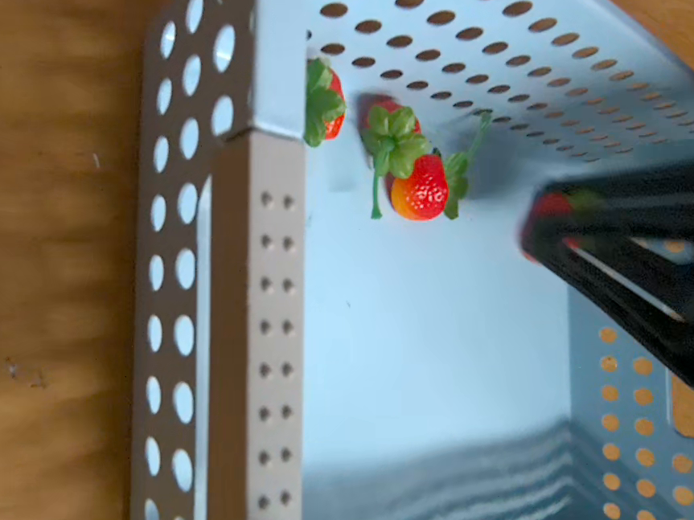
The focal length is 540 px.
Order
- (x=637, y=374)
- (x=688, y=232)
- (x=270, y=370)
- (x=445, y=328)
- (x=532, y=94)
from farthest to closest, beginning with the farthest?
(x=637, y=374) > (x=445, y=328) > (x=532, y=94) > (x=688, y=232) > (x=270, y=370)

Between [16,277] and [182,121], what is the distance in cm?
5.8

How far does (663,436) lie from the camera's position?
306 millimetres

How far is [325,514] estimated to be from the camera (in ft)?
0.64

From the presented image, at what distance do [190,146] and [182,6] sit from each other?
0.03 metres

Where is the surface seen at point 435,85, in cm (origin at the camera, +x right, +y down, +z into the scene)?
(3.0, -6.1, 21.8)

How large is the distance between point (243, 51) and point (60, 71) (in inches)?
2.93

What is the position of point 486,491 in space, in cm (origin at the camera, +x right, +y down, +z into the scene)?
(6.2, 10.1, 26.8)

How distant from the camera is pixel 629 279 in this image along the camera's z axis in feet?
0.71

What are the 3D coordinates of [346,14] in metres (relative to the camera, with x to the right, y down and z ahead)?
(-0.002, -0.069, 0.169)

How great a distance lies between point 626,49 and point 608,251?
6.5cm

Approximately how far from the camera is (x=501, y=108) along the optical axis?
240 mm

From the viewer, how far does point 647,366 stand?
312 mm

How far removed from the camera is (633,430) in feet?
1.03

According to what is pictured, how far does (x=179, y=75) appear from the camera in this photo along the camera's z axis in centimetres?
13.2

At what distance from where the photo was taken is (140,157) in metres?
0.15

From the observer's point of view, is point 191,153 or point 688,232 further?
point 688,232

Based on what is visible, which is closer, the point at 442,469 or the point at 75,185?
the point at 75,185

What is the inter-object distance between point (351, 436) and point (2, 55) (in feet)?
0.54

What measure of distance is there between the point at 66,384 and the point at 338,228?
0.11m

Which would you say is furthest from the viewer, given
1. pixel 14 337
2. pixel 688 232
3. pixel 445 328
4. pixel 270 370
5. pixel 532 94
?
pixel 445 328

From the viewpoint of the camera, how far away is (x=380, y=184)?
0.23 m

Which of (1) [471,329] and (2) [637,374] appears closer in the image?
(1) [471,329]
